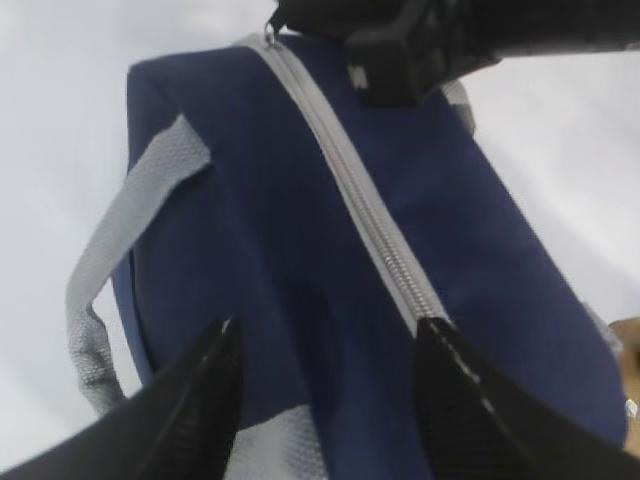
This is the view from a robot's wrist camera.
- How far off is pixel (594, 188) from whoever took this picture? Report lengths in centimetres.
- ~48.7 centimetres
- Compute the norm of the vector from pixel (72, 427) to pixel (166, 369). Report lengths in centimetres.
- ~28.3 centimetres
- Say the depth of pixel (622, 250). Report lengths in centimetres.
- ~47.0 centimetres
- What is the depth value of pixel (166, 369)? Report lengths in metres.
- ~0.091 metres
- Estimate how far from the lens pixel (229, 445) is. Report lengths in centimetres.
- ~10.7 centimetres
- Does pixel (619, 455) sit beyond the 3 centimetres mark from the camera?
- yes
